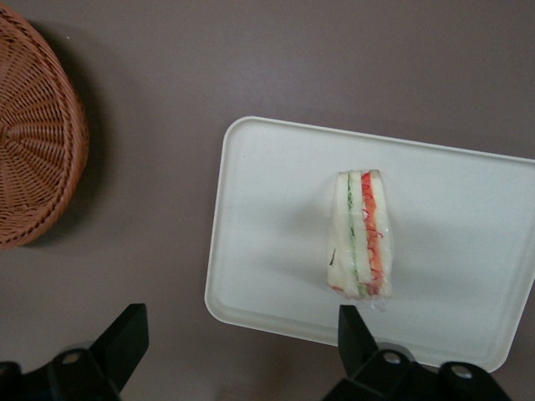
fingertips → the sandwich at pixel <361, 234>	20 cm
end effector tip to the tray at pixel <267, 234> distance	24 cm
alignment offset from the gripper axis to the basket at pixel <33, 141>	28 cm to the left / 9 cm up
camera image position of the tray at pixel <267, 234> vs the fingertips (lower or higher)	higher
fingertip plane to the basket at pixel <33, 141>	26 cm
